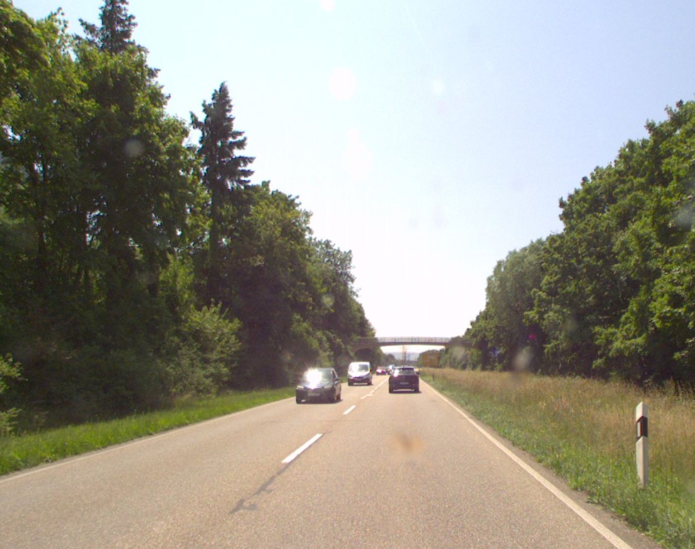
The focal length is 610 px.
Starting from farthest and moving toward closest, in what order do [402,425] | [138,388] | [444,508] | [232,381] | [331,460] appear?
[232,381] → [138,388] → [402,425] → [331,460] → [444,508]

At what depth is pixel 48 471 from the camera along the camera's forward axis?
952 centimetres

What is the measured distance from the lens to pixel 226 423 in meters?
17.1

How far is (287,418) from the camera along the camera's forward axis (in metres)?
18.5

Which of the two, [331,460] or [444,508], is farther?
[331,460]

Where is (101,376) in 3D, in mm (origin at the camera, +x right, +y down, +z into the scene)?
(-8504, 3594, 21756)

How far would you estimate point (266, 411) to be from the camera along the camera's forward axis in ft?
70.8

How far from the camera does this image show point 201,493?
740 centimetres

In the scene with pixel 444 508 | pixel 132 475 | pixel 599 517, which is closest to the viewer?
pixel 599 517

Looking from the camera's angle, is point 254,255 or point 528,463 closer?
point 528,463

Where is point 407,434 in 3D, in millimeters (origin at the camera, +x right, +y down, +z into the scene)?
(1375, 3561, 13332)

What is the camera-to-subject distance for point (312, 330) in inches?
2765

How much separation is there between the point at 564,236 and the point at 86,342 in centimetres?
3343

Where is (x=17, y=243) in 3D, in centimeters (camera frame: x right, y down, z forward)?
(-1154, -94, 2295)

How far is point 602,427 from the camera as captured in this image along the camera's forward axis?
10791mm

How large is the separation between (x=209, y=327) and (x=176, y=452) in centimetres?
2489

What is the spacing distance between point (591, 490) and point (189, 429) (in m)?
11.3

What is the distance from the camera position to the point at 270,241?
4427cm

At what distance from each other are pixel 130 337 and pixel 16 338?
10.8 m

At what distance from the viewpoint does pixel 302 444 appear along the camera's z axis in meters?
12.0

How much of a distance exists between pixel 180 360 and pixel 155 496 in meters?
23.8

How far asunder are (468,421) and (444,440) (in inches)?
162

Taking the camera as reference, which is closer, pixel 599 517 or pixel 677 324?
pixel 599 517
